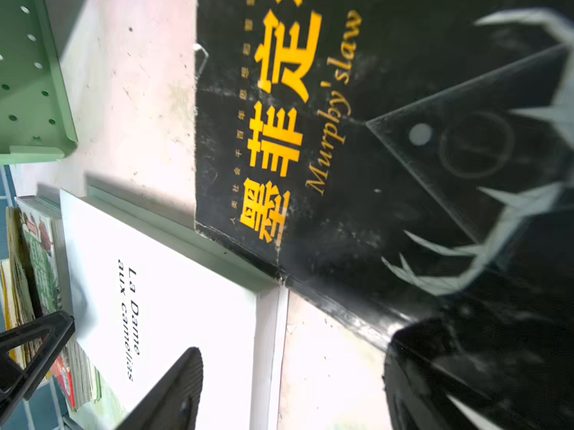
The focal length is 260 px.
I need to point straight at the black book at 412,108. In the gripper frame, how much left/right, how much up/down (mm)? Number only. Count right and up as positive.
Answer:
(38, 78)
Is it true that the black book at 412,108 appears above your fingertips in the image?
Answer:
yes
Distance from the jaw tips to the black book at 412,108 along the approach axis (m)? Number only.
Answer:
0.020
